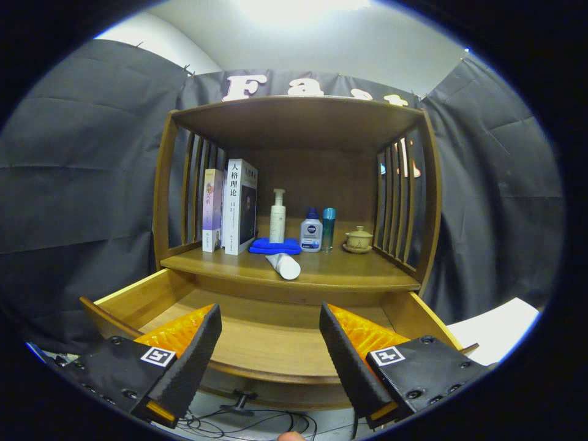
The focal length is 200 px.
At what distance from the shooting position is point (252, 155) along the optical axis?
0.68 meters

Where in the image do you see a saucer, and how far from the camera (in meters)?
(358, 251), 0.544 meters

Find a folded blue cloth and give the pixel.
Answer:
[275, 246]

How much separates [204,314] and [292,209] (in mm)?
570

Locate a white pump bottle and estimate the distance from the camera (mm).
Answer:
[277, 215], 565 mm

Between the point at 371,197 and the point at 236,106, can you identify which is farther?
the point at 371,197

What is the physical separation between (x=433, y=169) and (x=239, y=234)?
454 millimetres

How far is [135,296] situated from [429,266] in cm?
52.2

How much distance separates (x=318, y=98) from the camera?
0.32m

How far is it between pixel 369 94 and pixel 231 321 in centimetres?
189.0

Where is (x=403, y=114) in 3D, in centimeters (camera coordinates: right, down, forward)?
(24.0, -25.9, 32.3)

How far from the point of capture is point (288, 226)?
0.67 meters

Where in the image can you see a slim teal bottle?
(328, 228)

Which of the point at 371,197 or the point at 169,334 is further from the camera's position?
the point at 371,197

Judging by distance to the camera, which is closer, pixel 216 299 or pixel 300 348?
pixel 300 348

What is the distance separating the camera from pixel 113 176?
24.44 inches

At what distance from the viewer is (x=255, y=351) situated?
255mm

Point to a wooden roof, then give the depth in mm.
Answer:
[301, 119], 424 mm

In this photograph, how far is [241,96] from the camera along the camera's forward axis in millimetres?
1167

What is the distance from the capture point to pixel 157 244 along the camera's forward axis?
348mm

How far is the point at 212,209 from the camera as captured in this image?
0.47 m

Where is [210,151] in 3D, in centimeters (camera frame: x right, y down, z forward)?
(-25.2, -24.8, 54.7)

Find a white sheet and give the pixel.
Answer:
(496,327)
